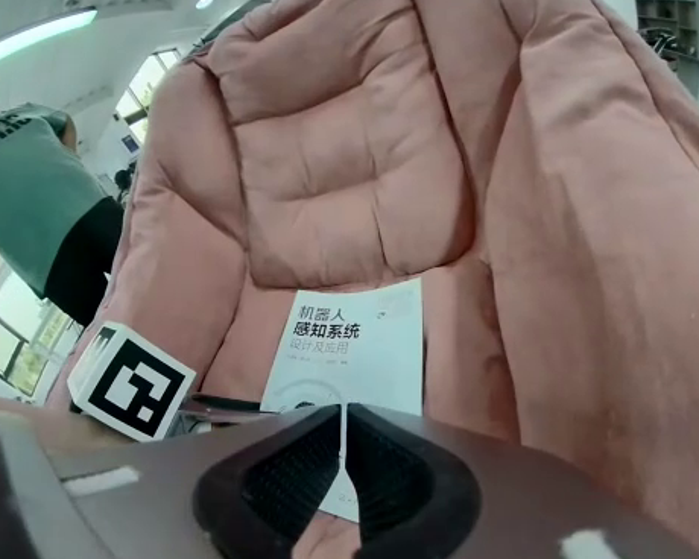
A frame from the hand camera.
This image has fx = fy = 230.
How far does the book @ (354, 339) lie from the point of view of this shot? No need to be exact. Tell me briefly.
The camera is 27 cm from the book @ (354, 339).

Depth-wise, how much farther is pixel (243, 119) than pixel (383, 160)? No need to be exact. Tell me briefly.
That's about 5 cm.

What's the distance from my viewpoint to pixel (494, 114)? No need to be exact. Tell me briefly.
It's roughly 18 cm from the lens.

Estimate, in the real 3D scene, the distance from pixel (243, 119) to the book @ (354, 339). No need to be exact. Tell me briefly.
I'd say 40 cm.

